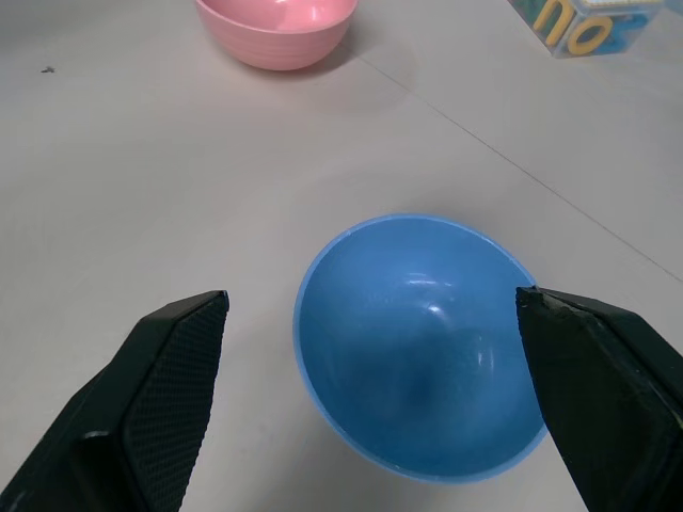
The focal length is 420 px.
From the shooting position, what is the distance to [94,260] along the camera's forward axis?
243 millimetres

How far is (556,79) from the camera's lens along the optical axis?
40.3 cm

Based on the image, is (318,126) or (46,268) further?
(318,126)

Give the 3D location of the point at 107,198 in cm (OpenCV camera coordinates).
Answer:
(-14.5, -3.6, 26.5)

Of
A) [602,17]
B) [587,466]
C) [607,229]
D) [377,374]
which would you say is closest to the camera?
[587,466]

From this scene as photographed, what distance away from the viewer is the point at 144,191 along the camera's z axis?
27.1 centimetres

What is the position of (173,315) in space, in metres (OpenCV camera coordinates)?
(-0.031, 0.011, 0.079)

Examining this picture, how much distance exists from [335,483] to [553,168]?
0.948ft

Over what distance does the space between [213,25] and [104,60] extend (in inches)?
3.89

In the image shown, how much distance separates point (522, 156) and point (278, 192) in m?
0.203

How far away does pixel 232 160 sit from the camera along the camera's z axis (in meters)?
0.294

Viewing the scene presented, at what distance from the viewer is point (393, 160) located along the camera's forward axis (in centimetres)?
31.7

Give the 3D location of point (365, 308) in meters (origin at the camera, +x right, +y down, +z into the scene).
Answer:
(0.017, 0.030, 0.239)

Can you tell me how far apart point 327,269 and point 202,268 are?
8.5 centimetres

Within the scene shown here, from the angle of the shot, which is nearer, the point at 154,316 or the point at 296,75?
the point at 154,316

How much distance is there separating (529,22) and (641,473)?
0.498m

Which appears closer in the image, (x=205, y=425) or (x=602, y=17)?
(x=205, y=425)

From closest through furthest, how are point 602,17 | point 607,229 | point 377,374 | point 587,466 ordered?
point 587,466, point 377,374, point 607,229, point 602,17

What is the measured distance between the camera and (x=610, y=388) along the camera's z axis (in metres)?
0.066

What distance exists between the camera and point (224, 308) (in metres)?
0.100

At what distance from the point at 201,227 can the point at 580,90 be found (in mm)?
374

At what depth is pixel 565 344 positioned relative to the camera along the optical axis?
7.9 cm

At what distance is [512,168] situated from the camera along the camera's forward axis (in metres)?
0.333
